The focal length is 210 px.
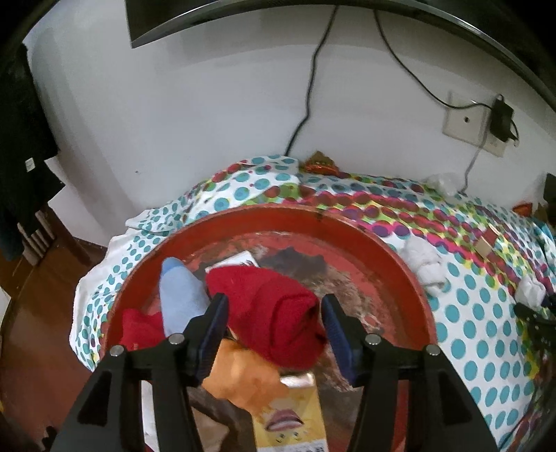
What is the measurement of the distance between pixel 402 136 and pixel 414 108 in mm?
53

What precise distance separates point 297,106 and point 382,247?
241mm

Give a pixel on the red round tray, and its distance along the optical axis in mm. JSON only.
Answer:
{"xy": [347, 222], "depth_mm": 207}

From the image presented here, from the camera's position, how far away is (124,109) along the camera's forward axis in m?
0.322

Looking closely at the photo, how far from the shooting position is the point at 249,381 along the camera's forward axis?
0.107 m

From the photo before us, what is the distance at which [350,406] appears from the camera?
12.2 centimetres

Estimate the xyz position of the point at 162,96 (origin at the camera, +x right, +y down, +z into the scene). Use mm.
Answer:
(-214, -274, 298)

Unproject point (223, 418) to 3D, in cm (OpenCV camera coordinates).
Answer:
(-4.1, 14.3, 12.3)

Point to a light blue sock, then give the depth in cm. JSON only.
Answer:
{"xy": [177, 296], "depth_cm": 16.0}

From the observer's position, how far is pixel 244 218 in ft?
0.803

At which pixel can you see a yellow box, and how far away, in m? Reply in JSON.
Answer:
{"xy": [288, 417], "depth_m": 0.104}

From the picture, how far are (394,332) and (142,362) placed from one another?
189mm

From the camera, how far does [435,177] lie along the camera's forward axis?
0.921 ft

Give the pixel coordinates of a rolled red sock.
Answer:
[278, 313]

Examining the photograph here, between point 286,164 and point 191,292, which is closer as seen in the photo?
point 191,292

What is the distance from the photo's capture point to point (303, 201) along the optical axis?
28.4 centimetres

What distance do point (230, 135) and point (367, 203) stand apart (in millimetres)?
258

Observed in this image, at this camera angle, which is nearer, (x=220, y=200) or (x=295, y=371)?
(x=295, y=371)

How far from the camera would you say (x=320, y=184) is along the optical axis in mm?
310

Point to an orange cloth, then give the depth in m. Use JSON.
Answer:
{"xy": [243, 379], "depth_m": 0.107}

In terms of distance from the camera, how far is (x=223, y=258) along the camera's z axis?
235 millimetres
